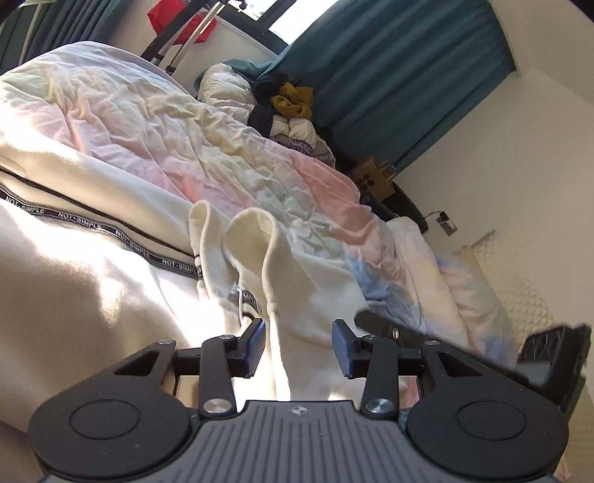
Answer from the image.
dist the pillow near column 476, row 303 to pixel column 426, row 139? Reply in plain English.

The distance of the pillow near column 476, row 303 from pixel column 426, row 139 is about 159.5cm.

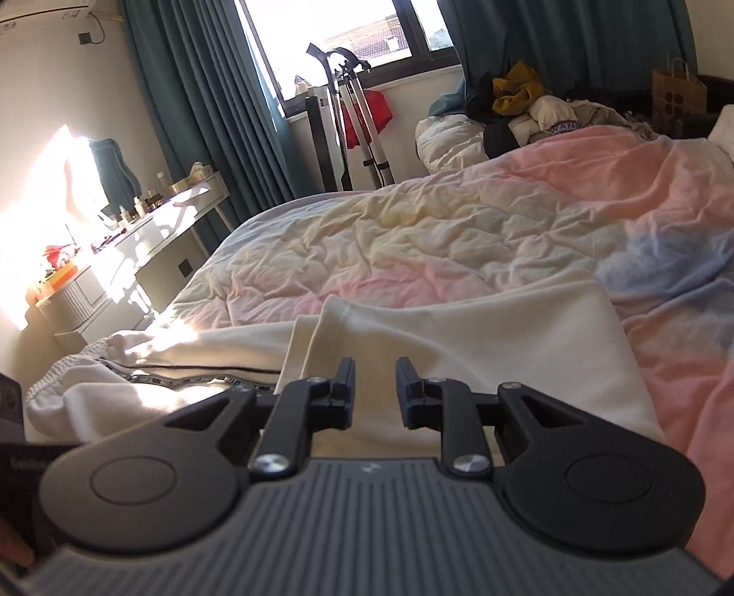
dist pixel column 569, row 200 to the white dresser near column 138, row 239? Reply in plain English.

The distance of pixel column 569, row 200 from the white dresser near column 138, row 239 is about 150.7cm.

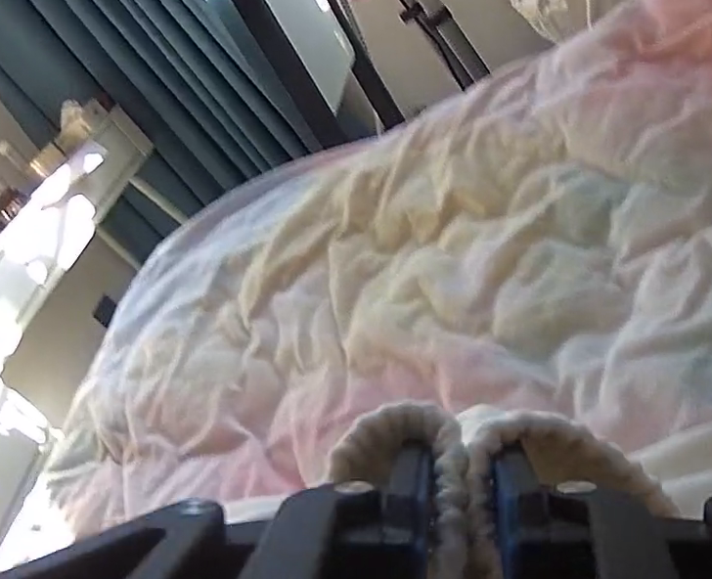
dist pixel column 412, row 306 to pixel column 108, row 422? Reply in plain English.

The distance of pixel column 412, row 306 from pixel column 108, row 422 is about 33.9cm.

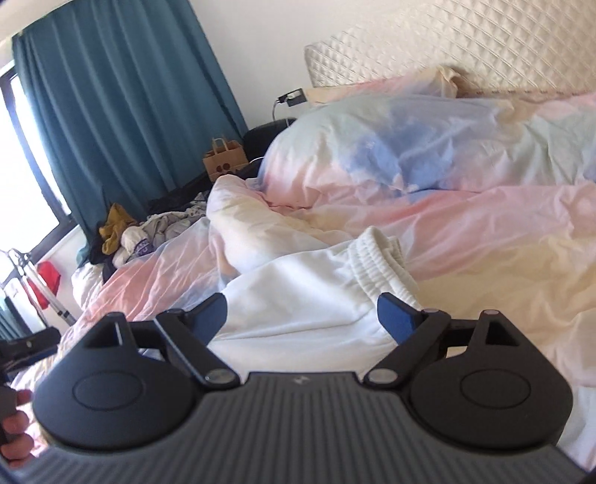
dist pixel column 98, row 54 to pixel column 139, row 76? Reply in plain English.

The distance of pixel column 98, row 54 from pixel column 139, row 76 is about 39.6cm.

